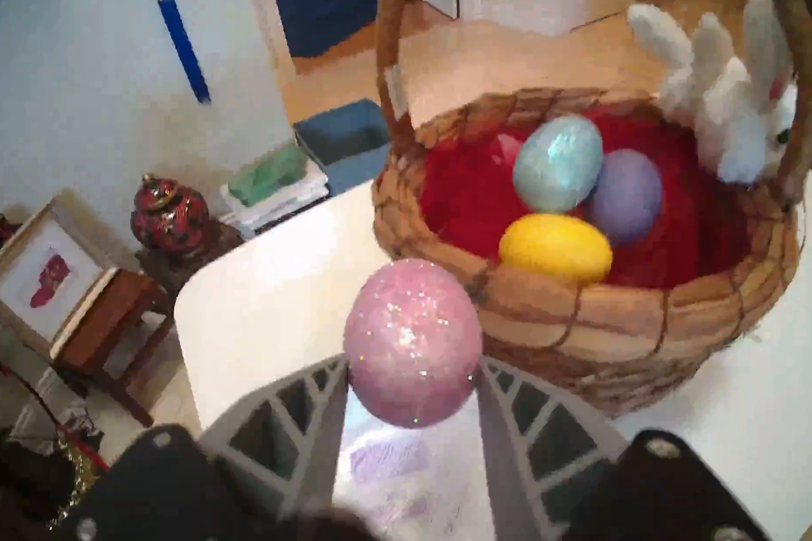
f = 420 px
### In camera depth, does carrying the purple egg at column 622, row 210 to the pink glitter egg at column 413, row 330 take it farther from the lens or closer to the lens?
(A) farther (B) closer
B

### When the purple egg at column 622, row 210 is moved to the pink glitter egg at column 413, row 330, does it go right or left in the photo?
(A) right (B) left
B

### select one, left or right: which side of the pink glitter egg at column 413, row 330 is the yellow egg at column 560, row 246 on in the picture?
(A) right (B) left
A

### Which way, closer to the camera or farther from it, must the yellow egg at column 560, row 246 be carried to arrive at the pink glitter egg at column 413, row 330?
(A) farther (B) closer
B

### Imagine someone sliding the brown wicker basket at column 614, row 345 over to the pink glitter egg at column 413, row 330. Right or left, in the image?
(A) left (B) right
A

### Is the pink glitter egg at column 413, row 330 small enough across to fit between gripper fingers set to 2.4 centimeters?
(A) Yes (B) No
B

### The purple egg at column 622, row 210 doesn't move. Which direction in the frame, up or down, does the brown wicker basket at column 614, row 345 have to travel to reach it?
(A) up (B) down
A

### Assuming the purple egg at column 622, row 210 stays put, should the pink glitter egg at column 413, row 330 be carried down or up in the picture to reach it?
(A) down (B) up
B

